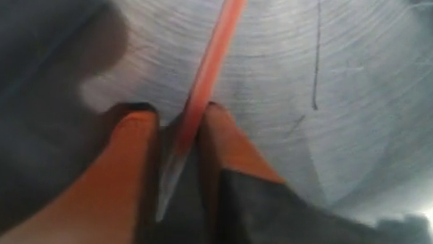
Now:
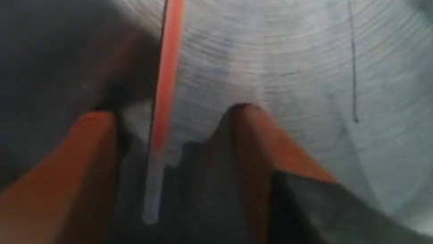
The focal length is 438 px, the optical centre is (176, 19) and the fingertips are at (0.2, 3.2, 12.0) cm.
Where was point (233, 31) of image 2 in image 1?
[200, 9]
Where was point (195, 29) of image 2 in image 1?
[162, 4]
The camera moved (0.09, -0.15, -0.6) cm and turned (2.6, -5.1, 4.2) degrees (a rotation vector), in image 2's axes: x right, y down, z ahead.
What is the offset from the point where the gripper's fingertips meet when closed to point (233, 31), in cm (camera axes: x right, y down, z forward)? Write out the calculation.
Match in image 1: (200, 9)
Lens distortion: small
Corrected for the turn = (200, 9) rotated by (-2.6, 5.1, -4.2) degrees = (239, 26)
Shift in x = 239 - 233 = 6 px, too small to triangulate
Estimated depth ≈ 11.9 cm
Right of the camera = (x - centre x) · depth / focal length = (233 - 176) · 11.9 / 438 = 1.5 cm
Down from the camera = (y - centre y) · depth / focal length = (31 - 19) · 11.9 / 438 = 0.3 cm
From the fingertips = (right, down, depth) - fingertips = (1.5, 0.3, 11.9) - (0.2, 3.2, 12.0) = (1.3, -2.9, -0.1) cm
Is that point where the fingertips would close? no
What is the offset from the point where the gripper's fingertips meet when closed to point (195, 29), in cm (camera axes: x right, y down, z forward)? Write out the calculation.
Match in image 1: (162, 4)
Lens distortion: small
Corrected for the turn = (162, 4) rotated by (-2.6, 5.1, -4.2) degrees = (201, 24)
Shift in x = 201 - 195 = 6 px, too small to triangulate
Estimated depth ≈ 11.9 cm
Right of the camera = (x - centre x) · depth / focal length = (195 - 176) · 11.9 / 438 = 0.5 cm
Down from the camera = (y - centre y) · depth / focal length = (29 - 19) · 11.9 / 438 = 0.3 cm
From the fingertips = (right, down, depth) - fingertips = (0.5, 0.3, 11.9) - (0.2, 3.2, 12.0) = (0.3, -2.9, -0.1) cm
Is that point where the fingertips would close? no
